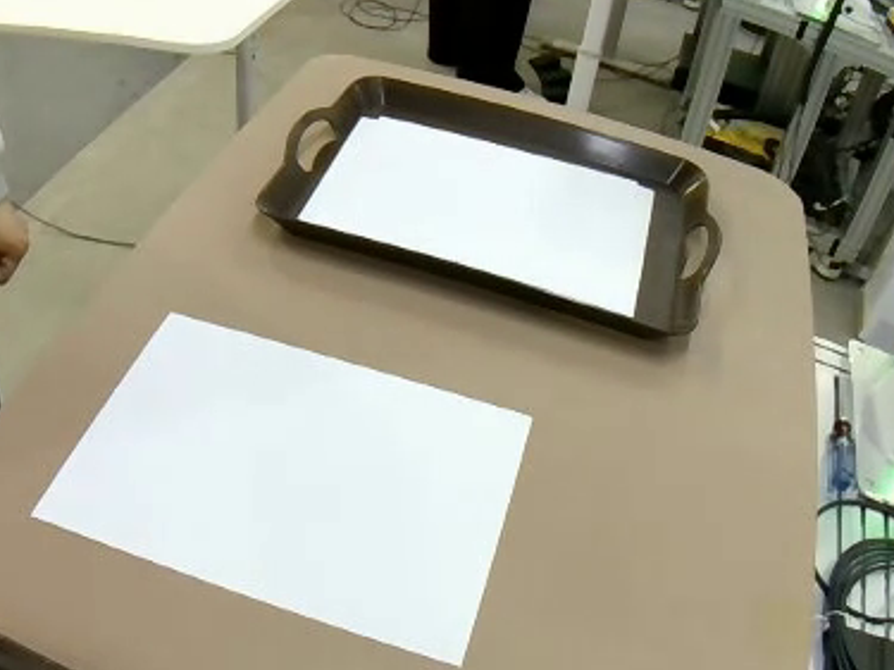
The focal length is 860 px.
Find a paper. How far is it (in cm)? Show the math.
Pixel: (323, 487)
Endpoints: (101, 414), (498, 543)
Apparent span = sqrt((498 - 101)^2 + (543 - 414)^2) = 417 px
Real span: about 29.4 cm
Depth = focal length * real span / apparent span = 860 * 29.4 / 417 = 60.6 cm
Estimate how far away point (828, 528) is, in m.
0.76
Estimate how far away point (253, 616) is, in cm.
51.6
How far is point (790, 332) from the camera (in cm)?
71.7
